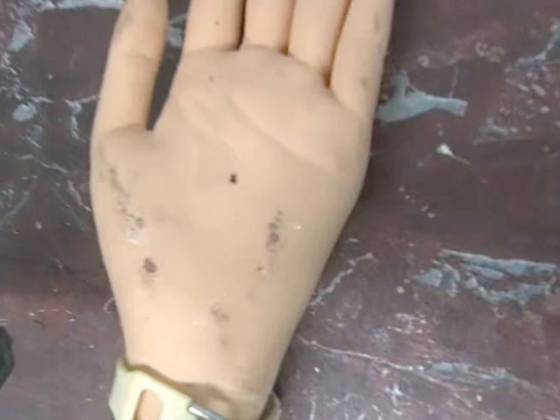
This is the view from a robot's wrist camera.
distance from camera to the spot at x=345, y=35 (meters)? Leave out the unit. 0.179
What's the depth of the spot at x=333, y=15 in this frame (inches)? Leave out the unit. 7.2
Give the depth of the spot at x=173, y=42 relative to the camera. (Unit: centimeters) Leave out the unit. 22.1
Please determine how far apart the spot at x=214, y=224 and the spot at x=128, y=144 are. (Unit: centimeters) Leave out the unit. 3.8
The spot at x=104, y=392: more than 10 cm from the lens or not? Yep
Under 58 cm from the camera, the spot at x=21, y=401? Yep
